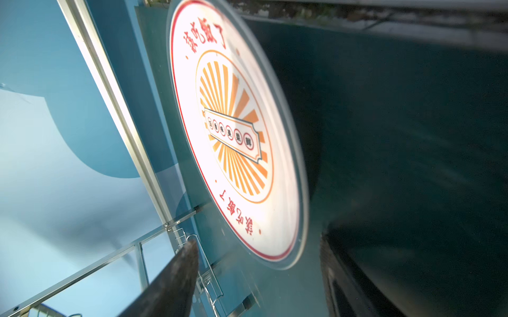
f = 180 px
[request] The orange-sunburst white plate at column 233, row 123 sits on which side of the fingers, left or right?
[reply] left
[request] How deep is the orange-sunburst white plate at column 233, row 123 relative to the fingertips, in the gripper's pointing direction in centimeters?
[reply] 6.1
[request] Relative to the claw's center line in the wrist camera, how far up or down is the orange-sunburst white plate at column 233, row 123 in centimeters? Use signs: + is up.
[reply] 4.5
